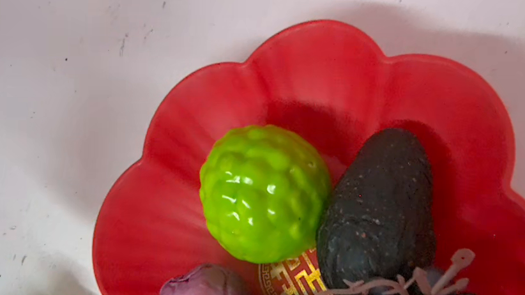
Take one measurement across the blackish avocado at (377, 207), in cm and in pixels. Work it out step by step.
Physical size ≈ 5.3 cm
Edge pixels: (325, 210), (431, 204)
Size in pixels = √((431 - 325)² + (210 - 204)²) = 106 px
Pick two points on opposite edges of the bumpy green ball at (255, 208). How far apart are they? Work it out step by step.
Physical size ≈ 7.4 cm
Edge pixels: (241, 259), (280, 128)
Size in pixels = √((280 - 241)² + (259 - 128)²) = 137 px
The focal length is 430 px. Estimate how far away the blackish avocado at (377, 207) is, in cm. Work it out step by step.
Depth = focal length × physical size / size in pixels = 430 × 5.3 / 106 = 21.5 cm
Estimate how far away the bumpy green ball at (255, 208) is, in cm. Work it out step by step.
Depth = focal length × physical size / size in pixels = 430 × 7.4 / 137 = 23.2 cm
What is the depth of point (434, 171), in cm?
23.5
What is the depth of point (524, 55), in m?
0.26
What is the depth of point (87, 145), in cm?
37.8
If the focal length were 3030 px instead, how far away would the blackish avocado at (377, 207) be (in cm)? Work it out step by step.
Depth = focal length × physical size / size in pixels = 3030 × 5.3 / 106 = 151.5 cm
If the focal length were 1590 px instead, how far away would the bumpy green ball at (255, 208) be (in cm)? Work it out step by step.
Depth = focal length × physical size / size in pixels = 1590 × 7.4 / 137 = 85.9 cm
